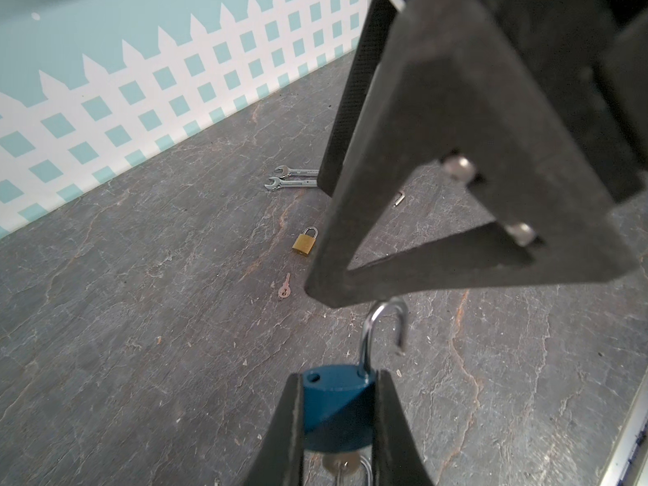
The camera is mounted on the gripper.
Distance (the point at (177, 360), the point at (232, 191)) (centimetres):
24.5
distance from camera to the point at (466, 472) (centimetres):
23.7
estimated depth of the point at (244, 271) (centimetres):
37.2
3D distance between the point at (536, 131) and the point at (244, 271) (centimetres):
36.3
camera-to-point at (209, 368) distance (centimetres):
31.2
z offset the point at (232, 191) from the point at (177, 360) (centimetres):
13.6
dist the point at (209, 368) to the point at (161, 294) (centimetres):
12.2
